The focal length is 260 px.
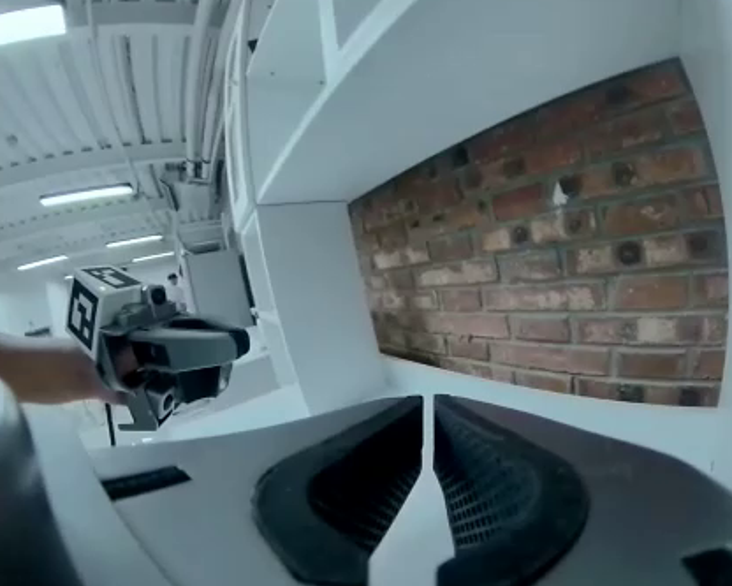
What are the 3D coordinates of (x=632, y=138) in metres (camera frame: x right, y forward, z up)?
(0.354, 0.210, 0.212)

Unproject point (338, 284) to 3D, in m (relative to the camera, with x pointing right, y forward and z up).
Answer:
(-0.068, 0.674, 0.021)

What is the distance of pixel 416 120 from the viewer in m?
0.296

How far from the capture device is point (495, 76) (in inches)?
7.91

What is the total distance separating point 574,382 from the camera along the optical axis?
37.8cm

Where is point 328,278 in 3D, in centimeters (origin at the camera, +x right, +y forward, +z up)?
(-9.2, 65.7, 3.3)

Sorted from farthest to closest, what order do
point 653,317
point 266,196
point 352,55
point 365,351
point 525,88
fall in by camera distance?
1. point 365,351
2. point 266,196
3. point 653,317
4. point 525,88
5. point 352,55

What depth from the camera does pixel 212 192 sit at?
3.720m

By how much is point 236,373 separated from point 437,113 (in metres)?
1.448

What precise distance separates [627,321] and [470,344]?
0.332m

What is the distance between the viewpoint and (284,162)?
1.225 feet

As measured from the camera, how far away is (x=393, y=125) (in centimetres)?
30.7

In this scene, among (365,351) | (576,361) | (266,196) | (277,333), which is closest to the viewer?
(576,361)

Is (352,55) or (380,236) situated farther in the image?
(380,236)

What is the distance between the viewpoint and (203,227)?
3358 millimetres

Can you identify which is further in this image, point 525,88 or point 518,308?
point 518,308

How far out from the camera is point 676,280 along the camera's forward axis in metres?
0.209

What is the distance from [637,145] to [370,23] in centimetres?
37.3

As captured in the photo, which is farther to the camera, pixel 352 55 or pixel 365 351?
pixel 365 351

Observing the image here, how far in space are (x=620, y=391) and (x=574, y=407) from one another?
0.106 metres

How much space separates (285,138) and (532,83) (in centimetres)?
55.7

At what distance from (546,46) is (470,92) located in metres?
0.099

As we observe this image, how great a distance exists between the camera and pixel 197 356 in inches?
8.51
